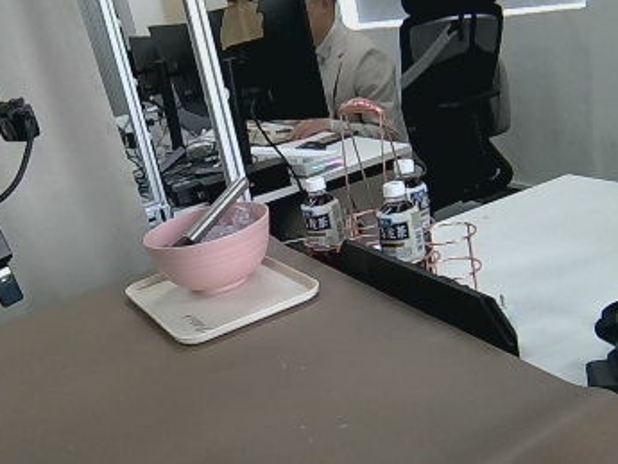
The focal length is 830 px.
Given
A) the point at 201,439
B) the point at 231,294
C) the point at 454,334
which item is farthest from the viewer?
the point at 231,294

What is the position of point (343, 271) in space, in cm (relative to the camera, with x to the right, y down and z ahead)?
(5.0, 5.9, 124.7)

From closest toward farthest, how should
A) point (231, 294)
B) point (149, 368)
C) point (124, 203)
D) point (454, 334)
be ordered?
1. point (454, 334)
2. point (149, 368)
3. point (231, 294)
4. point (124, 203)

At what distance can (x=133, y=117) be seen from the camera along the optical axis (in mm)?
2039

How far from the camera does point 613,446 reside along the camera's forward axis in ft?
2.313

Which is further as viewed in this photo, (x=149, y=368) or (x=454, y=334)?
(x=149, y=368)

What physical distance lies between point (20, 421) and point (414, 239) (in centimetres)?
58.9

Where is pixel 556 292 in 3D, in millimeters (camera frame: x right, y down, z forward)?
(364, 91, 1259)

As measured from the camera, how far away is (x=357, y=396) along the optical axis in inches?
34.34

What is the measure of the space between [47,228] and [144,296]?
2.450ft

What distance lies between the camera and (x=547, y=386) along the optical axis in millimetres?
819

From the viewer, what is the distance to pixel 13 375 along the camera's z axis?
43.84 inches

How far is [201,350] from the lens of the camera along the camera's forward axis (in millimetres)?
1064

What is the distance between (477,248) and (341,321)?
1.678 feet

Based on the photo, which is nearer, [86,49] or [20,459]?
[20,459]

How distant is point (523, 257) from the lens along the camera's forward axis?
55.80 inches

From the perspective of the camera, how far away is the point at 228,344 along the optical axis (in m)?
1.065

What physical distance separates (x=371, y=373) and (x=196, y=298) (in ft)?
1.357

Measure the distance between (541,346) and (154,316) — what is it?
0.540 metres

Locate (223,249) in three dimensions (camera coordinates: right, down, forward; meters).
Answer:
(-0.125, 0.026, 1.194)

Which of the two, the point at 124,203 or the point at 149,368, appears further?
the point at 124,203

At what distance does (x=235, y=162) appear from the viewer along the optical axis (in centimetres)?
147.6

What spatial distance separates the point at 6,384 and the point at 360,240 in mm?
556
